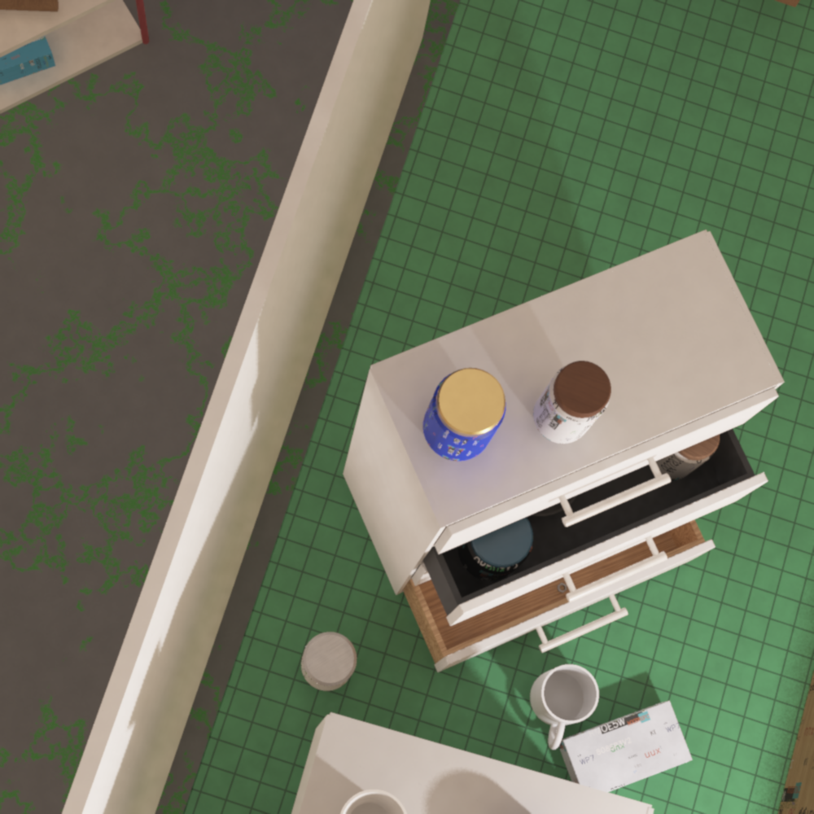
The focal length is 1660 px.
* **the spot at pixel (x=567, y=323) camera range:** 188 centimeters.
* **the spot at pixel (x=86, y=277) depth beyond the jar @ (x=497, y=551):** 121 centimeters.
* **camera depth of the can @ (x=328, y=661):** 227 centimeters.
